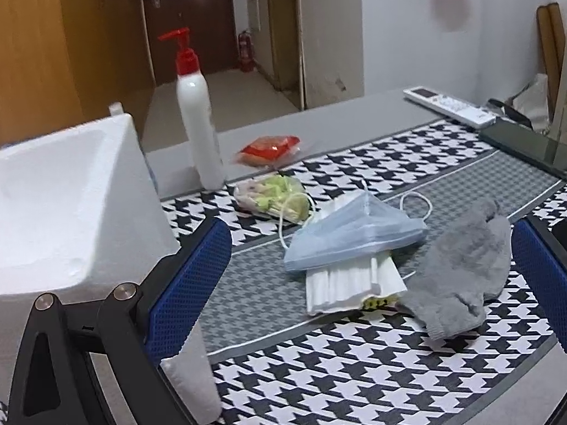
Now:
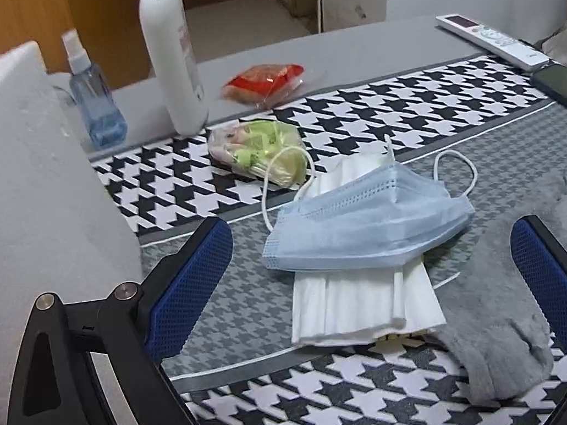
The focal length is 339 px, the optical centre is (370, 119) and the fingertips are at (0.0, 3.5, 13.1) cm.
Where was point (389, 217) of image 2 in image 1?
[365, 223]
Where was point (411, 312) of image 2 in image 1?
[384, 283]
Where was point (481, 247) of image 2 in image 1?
[433, 251]
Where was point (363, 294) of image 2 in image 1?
[352, 276]
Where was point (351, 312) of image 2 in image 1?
[345, 287]
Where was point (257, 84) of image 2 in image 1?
[264, 152]
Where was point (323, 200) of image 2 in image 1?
[322, 223]
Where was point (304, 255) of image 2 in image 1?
[310, 256]
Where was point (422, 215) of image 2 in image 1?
[387, 223]
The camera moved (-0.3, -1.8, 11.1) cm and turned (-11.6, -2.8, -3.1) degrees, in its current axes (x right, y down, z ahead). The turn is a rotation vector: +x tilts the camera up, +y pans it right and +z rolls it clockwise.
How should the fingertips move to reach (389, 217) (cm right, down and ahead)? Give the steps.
Same point in image 1: (365, 223)
Lens distortion: small
With the camera's turn undone = (365, 223) rotated by (11.6, 2.8, 3.1) degrees = (378, 151)
Disparity in y = 151 - 217 = -66 px
Pixels from centre = 151 - 119 = 32 px
Depth = (focal length × move down - pixels from centre × move ahead) / disparity = (339 × (-1.8) - 32 × 11.1) / (-66) = (-610.2 - 355.2) / (-66) = -965.4 / (-66) = 14.6 cm
Right of the camera = (x - centre x) × depth / focal length = (389 - 370) × 14.6 / 339 = 0.8 cm
Down from the camera = (y - centre y) × depth / focal length = (217 - 119) × 14.6 / 339 = 4.2 cm
From the fingertips = (right, down, depth) - fingertips = (0.8, 4.2, 14.6) - (0.0, 3.5, 13.1) = (0.8, 0.7, 1.5) cm
Is that point where the fingertips would close? maybe
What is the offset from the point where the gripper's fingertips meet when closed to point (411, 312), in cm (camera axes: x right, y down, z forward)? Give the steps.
Same point in image 1: (384, 283)
Lens distortion: large, but it mostly cancels out here
With the camera's turn undone = (384, 283) rotated by (11.6, 2.8, 3.1) degrees = (393, 206)
Disparity in y = 206 - 312 = -106 px
Pixels from centre = 206 - 119 = 87 px
Depth = (focal length × move down - pixels from centre × move ahead) / disparity = (339 × (-1.8) - 87 × 11.1) / (-106) = (-610.2 - 965.7) / (-106) = -1575.9 / (-106) = 14.9 cm
Right of the camera ≈ 2.0 cm
Down from the camera ≈ 9.6 cm
From the fingertips = (right, down, depth) - fingertips = (2.0, 9.6, 14.9) - (0.0, 3.5, 13.1) = (2.0, 6.1, 1.8) cm
Is that point where the fingertips would close? no
